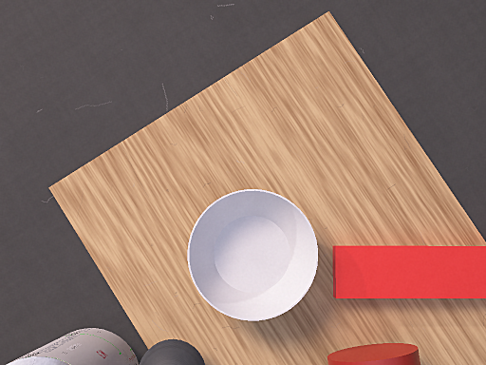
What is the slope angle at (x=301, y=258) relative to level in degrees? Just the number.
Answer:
59
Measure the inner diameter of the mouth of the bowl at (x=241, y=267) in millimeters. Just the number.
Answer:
79
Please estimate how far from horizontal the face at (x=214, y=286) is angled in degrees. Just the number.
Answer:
59
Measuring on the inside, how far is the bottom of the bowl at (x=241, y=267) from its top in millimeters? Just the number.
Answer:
27
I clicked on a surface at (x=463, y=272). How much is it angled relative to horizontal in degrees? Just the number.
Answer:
0
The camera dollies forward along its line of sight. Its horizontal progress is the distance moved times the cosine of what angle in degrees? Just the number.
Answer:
84
